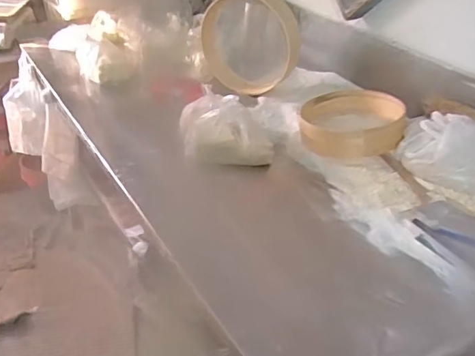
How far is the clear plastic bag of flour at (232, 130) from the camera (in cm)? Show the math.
Edge pixels: (181, 138), (270, 138)
True span ≈ 20.9 cm
Span in pixels = 270 - 181 = 89 px
Focal length ≈ 480 px
Distance from the camera = focal length × true span / span in pixels = 480 × 20.9 / 89 = 112.7 cm
